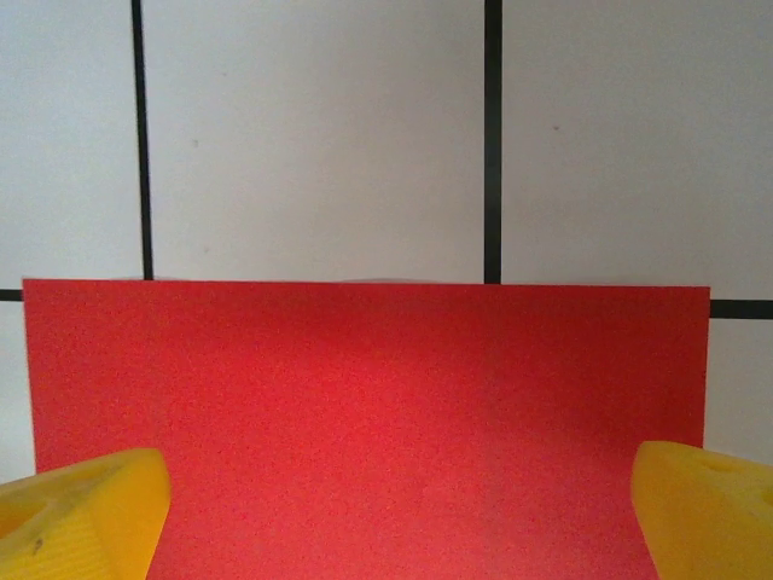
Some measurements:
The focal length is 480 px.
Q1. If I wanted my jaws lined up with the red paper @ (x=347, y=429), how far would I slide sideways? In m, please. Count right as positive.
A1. -0.012

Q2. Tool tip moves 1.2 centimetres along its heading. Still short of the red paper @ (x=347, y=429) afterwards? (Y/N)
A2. Y

